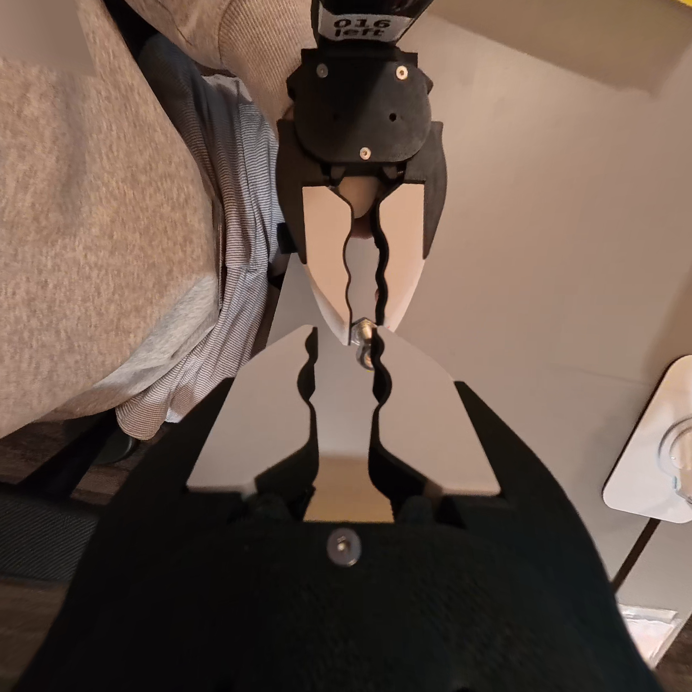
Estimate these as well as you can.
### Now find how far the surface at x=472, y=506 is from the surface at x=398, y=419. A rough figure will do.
About 3 cm, straight-line.

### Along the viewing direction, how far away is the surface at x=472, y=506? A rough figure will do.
Looks like 6 cm.

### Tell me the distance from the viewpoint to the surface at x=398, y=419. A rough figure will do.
The camera is 8 cm from the surface at x=398, y=419.

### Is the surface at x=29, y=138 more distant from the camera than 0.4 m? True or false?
false

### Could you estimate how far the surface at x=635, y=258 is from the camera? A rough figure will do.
It's roughly 33 cm from the lens.

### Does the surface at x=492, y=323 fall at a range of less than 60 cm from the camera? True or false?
true

